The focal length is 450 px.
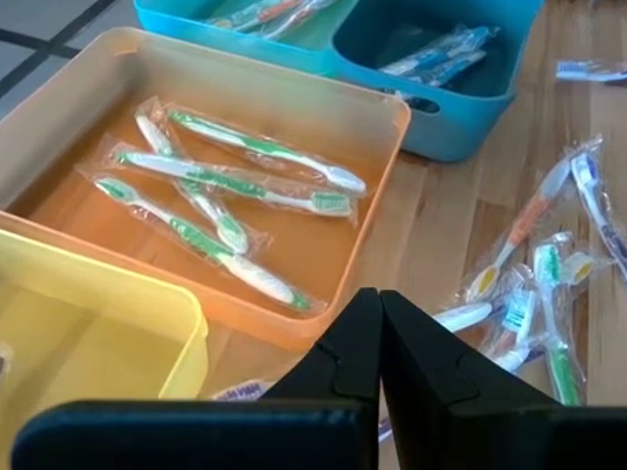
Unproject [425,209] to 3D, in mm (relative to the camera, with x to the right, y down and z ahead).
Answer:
(88, -20, 343)

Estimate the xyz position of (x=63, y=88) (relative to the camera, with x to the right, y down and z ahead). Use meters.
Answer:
(-0.188, -0.110, 0.345)

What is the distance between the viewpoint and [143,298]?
0.840ft

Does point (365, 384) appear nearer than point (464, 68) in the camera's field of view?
Yes

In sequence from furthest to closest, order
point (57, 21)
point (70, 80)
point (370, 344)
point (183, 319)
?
point (57, 21)
point (70, 80)
point (183, 319)
point (370, 344)

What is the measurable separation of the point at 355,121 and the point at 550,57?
262mm

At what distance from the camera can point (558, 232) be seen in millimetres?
326

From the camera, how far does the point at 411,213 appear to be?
0.340m

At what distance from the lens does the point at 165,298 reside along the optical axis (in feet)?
0.801

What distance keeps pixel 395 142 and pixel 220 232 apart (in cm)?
14.5

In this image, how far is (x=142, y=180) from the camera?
35.2 cm

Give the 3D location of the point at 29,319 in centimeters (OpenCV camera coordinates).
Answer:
(-18.1, 5.4, 29.2)

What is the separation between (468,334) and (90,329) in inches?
9.38

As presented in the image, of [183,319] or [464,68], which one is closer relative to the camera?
[183,319]

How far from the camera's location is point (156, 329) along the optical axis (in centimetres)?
28.2

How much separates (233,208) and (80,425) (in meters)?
0.310

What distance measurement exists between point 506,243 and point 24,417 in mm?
326

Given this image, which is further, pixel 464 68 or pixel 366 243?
pixel 464 68

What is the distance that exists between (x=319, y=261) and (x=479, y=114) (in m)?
0.154

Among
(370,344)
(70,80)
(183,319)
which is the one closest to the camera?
(370,344)

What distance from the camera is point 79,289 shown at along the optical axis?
283 millimetres

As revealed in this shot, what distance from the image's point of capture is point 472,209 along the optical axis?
342 millimetres

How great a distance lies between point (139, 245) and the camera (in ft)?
1.060
